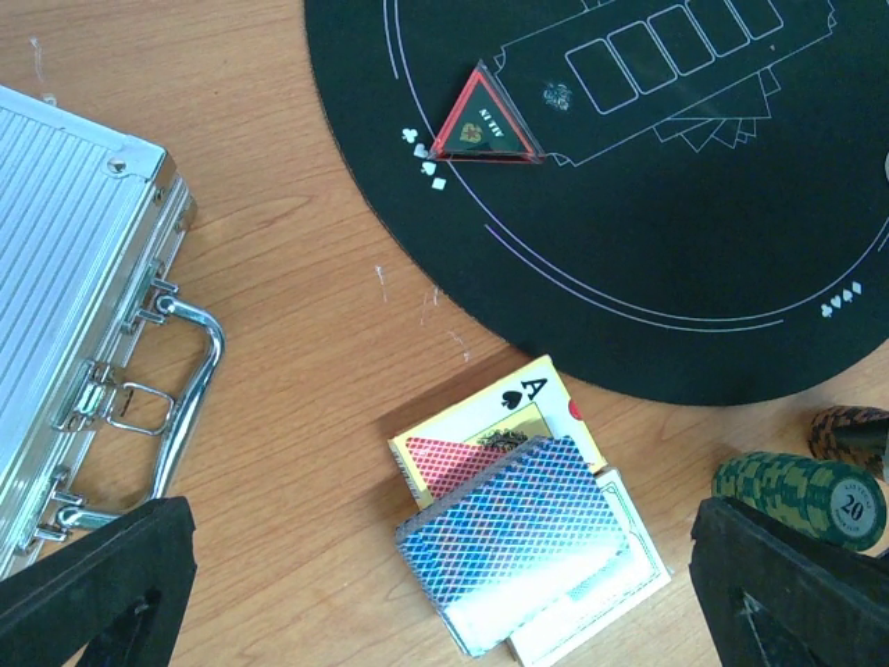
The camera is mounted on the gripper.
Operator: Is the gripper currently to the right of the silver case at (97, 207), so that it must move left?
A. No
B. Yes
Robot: B
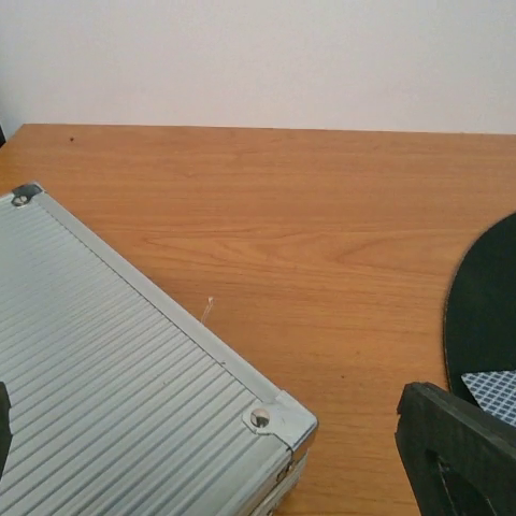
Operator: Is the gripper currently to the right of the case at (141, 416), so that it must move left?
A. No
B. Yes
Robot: B
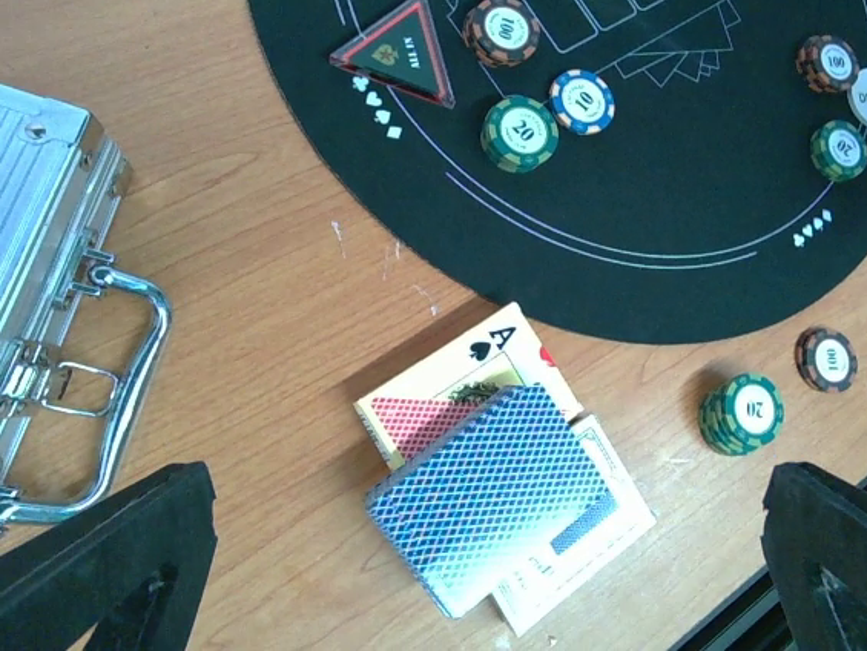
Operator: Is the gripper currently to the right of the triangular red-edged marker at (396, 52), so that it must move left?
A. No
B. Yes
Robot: B
